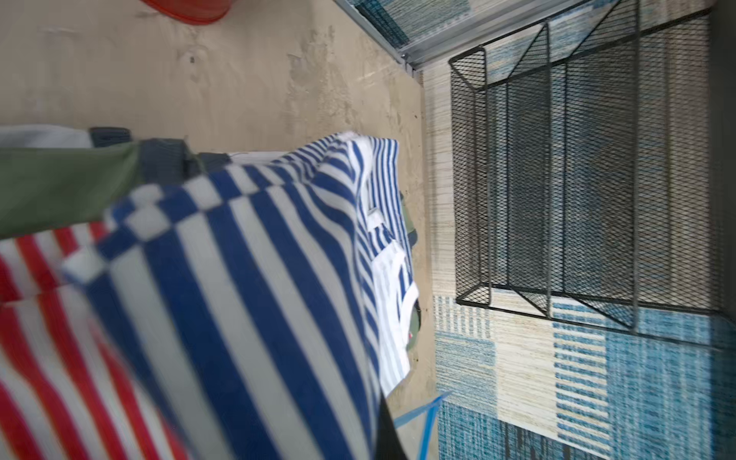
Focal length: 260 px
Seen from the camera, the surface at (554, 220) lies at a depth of 40.2 cm.
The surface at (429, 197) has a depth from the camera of 50.6 cm.
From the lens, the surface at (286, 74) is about 24.2 cm away.
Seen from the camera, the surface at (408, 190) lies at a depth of 44.1 cm.
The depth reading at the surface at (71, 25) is 13.1 cm.
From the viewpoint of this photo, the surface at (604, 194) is 36.7 cm away.
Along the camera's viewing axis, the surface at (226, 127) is 19.3 cm out.
